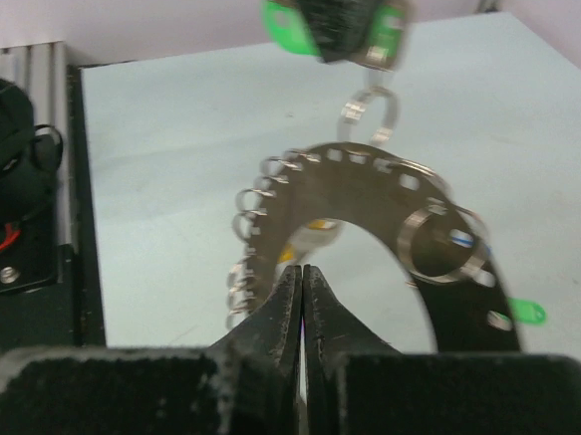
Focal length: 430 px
measured depth of the spot at pixel (135, 135) ... 51 centimetres.
farther from viewpoint the spot at pixel (458, 412) vs the spot at pixel (551, 245) ... The spot at pixel (551, 245).
the spot at pixel (62, 54) camera distance ... 61 centimetres.
camera-to-spot at pixel (145, 400) distance ... 3 centimetres.
range to the spot at pixel (330, 130) ... 53 centimetres.
the spot at pixel (40, 100) observed depth ... 54 centimetres.
